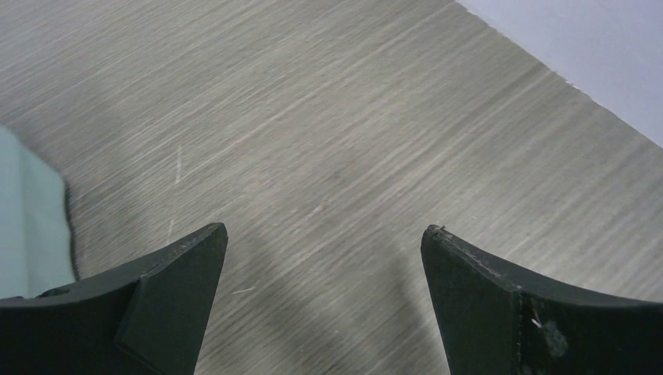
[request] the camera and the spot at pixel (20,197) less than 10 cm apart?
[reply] nope
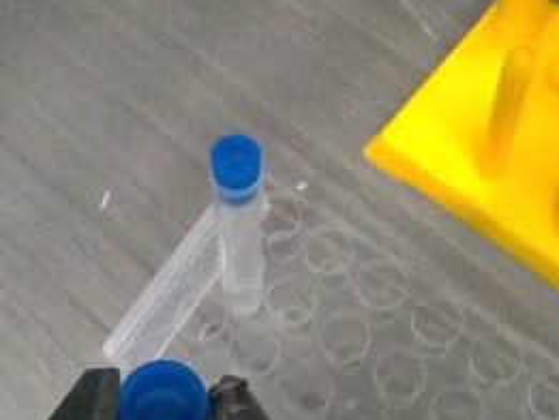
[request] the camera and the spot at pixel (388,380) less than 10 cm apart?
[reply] nope
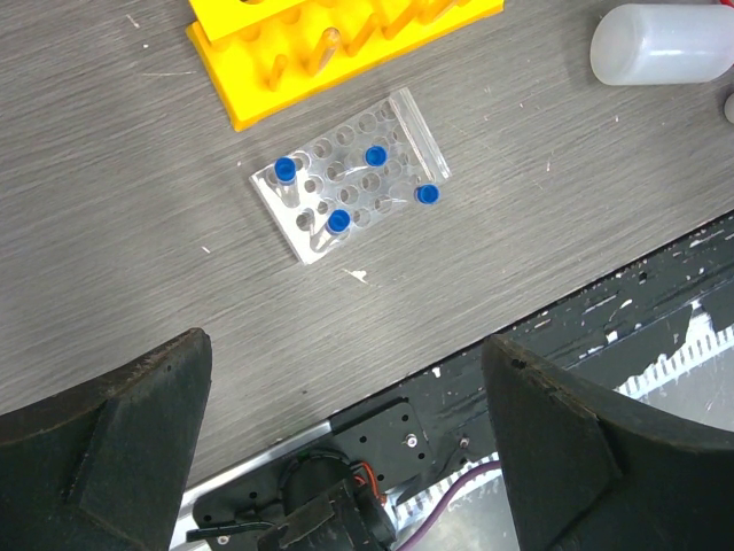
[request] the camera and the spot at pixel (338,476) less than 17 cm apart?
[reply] nope
